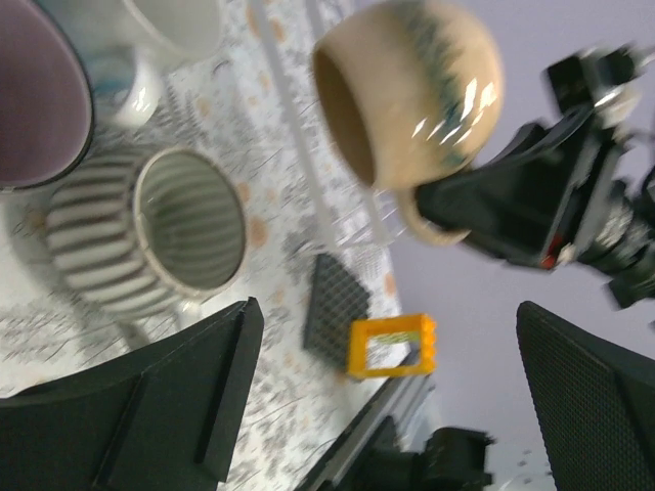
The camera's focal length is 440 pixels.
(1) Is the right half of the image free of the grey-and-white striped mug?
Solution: yes
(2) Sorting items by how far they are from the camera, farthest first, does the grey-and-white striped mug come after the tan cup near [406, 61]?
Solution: no
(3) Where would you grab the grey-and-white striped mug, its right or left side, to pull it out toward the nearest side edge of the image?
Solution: left
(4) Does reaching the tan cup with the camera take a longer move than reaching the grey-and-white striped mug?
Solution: no
